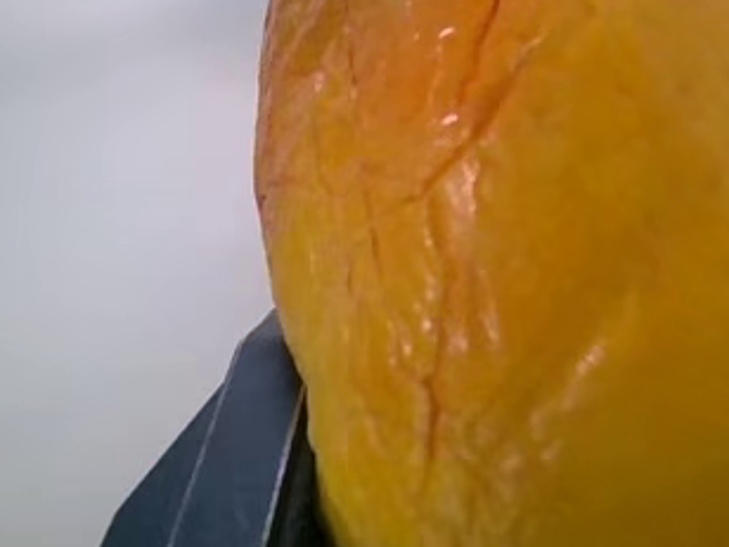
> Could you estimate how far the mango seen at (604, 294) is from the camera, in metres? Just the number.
0.054
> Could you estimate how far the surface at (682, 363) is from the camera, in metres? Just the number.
0.053
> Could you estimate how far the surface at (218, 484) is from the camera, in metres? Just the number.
0.065
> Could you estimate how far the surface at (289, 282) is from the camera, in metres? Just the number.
0.067
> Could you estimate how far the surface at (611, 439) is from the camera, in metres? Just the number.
0.053
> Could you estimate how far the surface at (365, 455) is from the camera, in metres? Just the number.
0.061
